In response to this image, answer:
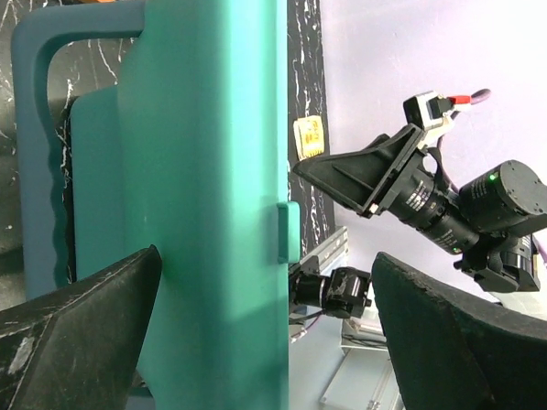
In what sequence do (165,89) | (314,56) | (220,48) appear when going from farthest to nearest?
1. (314,56)
2. (165,89)
3. (220,48)

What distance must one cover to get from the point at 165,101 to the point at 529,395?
14.6 centimetres

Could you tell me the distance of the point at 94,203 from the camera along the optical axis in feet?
0.968

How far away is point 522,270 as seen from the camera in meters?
0.392

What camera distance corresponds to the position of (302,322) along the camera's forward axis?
73.6cm

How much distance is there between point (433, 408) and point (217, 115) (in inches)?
4.23

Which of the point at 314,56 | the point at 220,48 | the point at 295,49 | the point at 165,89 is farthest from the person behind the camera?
the point at 314,56

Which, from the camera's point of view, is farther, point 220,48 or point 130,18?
point 130,18

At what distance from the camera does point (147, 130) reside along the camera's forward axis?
0.165m

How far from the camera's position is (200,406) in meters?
0.130

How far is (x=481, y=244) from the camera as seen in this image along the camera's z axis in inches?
15.40

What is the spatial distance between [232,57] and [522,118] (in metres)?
0.781

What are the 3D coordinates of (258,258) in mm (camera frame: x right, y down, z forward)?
(-5, 19, 129)

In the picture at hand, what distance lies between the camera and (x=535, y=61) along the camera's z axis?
0.680m

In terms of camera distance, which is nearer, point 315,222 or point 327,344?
point 315,222

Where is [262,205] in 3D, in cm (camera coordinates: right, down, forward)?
(-0.4, 0.0, 13.0)

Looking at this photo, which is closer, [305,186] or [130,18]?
[130,18]

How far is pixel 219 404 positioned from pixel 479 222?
12.69 inches

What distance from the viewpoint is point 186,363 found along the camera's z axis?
0.445 feet

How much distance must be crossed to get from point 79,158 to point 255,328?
25.6 cm

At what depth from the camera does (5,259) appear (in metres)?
0.279

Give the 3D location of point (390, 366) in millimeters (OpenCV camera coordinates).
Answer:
(299, 413, 913)

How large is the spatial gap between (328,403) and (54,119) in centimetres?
81.7
